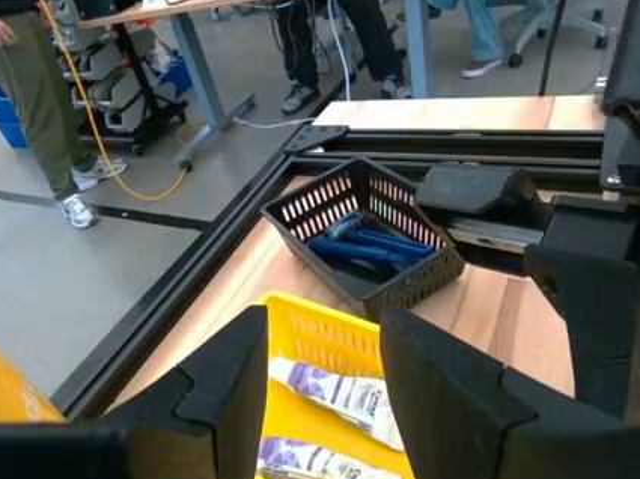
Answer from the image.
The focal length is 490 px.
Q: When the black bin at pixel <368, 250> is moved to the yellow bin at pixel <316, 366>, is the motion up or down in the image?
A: Down.
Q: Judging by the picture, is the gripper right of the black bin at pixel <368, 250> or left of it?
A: Left.
